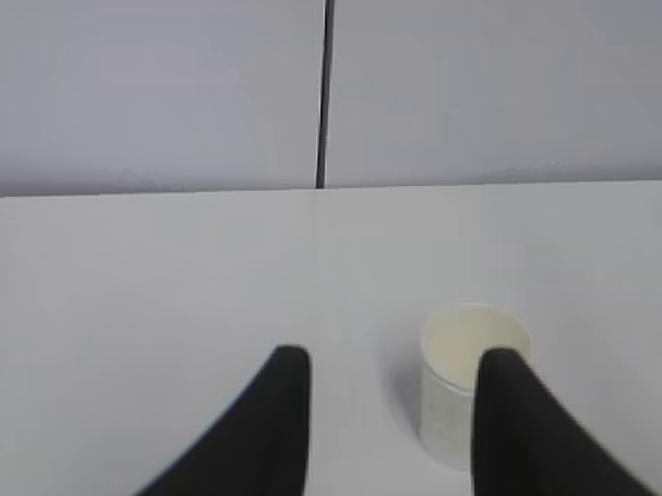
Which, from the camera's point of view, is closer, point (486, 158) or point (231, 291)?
point (231, 291)

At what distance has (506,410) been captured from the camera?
9.7 centimetres

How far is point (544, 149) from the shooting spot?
0.740m

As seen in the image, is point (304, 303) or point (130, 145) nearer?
point (304, 303)

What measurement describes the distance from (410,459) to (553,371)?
0.135 metres

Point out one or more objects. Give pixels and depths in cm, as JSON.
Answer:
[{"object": "cup", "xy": [456, 383], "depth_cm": 42.2}]

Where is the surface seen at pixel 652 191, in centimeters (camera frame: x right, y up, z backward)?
(33.2, 5.8, -73.7)

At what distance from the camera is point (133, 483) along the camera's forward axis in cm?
46.4

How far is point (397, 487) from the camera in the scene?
463 millimetres

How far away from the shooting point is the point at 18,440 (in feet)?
1.591

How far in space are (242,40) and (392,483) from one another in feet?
1.245

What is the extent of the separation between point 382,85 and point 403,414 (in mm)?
307

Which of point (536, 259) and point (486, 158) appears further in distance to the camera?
point (486, 158)

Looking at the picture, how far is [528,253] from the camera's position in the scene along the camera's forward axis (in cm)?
64.9

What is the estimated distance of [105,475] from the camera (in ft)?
1.530

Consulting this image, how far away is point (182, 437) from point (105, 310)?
5.38 inches

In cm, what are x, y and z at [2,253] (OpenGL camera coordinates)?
(-26.5, -0.3, -62.5)

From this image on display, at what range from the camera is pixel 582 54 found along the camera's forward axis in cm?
67.7
